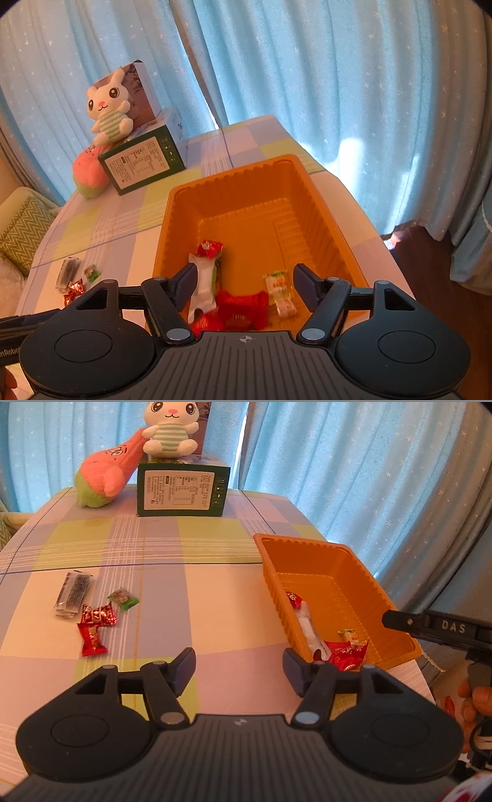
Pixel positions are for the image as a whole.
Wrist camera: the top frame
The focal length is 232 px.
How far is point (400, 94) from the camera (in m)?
0.57
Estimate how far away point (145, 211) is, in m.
0.47
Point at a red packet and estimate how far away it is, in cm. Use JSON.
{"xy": [242, 307], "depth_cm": 21.1}
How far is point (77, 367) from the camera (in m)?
0.04
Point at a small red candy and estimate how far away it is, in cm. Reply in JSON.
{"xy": [209, 247], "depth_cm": 31.9}
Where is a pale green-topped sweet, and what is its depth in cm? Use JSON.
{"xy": [281, 291], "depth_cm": 24.8}
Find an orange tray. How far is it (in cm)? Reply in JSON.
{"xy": [319, 197], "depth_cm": 27.0}
